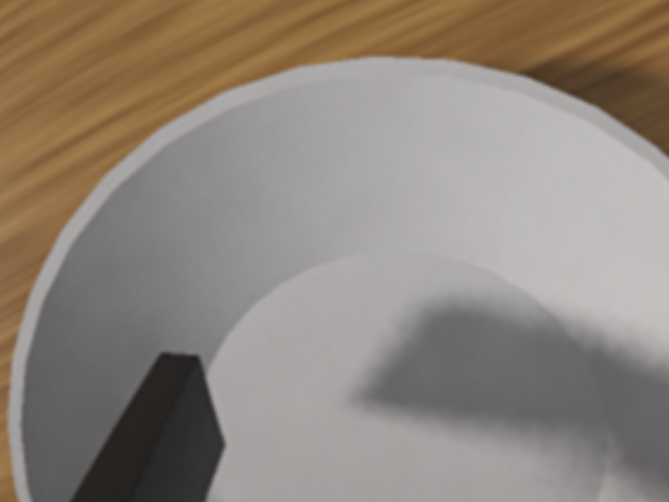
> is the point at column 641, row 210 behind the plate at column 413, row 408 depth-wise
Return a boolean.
False
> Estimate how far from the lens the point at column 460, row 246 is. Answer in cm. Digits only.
12.9
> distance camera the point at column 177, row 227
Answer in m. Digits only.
0.124
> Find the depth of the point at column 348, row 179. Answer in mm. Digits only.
125
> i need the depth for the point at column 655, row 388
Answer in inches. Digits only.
4.8
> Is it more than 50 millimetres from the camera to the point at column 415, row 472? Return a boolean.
True
